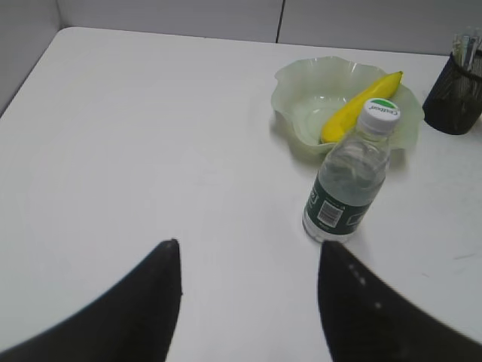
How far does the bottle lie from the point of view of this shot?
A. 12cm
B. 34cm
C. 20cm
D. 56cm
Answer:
B.
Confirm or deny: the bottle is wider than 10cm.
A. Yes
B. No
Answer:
B.
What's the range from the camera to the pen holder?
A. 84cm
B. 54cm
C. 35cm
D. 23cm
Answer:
B.
